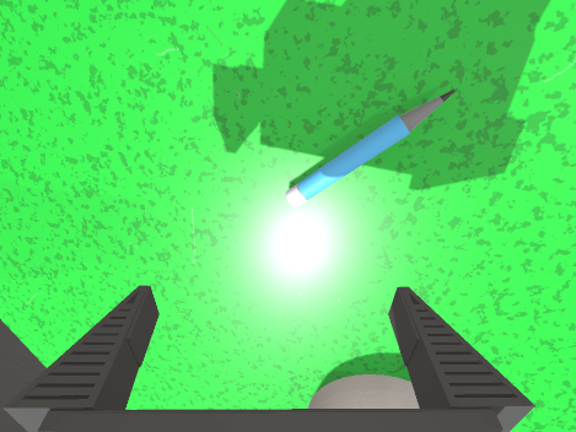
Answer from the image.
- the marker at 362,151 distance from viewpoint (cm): 16.5
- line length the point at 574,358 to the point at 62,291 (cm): 36.6
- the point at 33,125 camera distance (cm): 20.6
